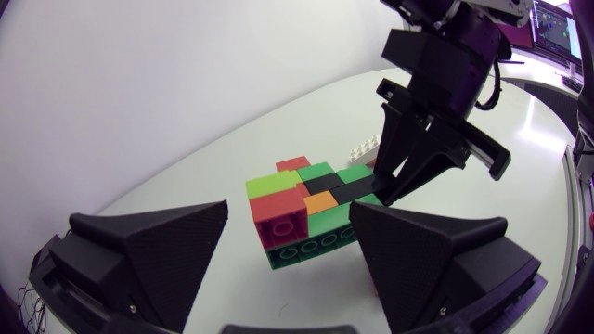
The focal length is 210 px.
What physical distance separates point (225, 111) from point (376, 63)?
0.815 metres

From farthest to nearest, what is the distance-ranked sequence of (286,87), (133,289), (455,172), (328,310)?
(286,87), (455,172), (328,310), (133,289)

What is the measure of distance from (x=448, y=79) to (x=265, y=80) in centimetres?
64.6

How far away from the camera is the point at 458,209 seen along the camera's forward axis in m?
0.212

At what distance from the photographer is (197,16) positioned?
49.4 centimetres

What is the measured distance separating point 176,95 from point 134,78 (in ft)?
0.486

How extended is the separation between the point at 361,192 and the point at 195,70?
0.586 meters

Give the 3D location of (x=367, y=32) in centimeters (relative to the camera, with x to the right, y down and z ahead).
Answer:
(39.7, -59.1, 87.5)

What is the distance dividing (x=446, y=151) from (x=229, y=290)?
0.909 feet

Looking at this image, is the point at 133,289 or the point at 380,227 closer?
the point at 133,289

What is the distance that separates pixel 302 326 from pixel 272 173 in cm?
29.1

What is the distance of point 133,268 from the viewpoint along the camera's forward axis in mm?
39

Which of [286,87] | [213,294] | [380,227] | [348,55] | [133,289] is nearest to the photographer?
[133,289]

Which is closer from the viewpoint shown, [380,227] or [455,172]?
[380,227]

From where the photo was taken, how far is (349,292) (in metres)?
0.184

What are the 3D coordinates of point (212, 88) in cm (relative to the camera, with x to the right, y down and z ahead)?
(-23.3, -19.4, 60.6)

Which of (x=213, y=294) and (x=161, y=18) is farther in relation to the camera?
(x=161, y=18)

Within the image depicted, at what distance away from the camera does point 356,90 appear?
68.4 cm

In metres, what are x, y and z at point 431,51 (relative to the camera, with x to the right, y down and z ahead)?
(0.089, -0.062, 0.097)

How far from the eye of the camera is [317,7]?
697 mm

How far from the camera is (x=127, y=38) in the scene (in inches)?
15.77

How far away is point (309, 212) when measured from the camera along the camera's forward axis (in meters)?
0.152

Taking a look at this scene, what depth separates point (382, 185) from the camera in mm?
168
